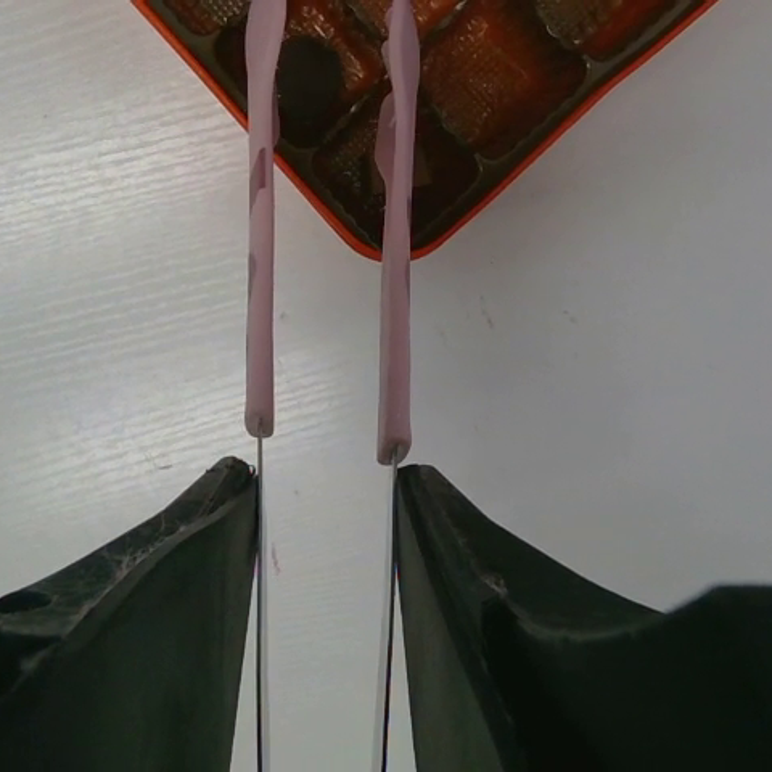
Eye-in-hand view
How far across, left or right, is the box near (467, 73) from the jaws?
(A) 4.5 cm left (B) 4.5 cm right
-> B
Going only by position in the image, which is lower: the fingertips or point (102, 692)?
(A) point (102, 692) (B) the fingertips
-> A
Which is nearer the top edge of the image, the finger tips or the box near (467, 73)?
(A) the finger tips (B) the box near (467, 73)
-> B
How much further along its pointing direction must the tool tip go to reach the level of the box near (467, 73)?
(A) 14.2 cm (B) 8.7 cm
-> A
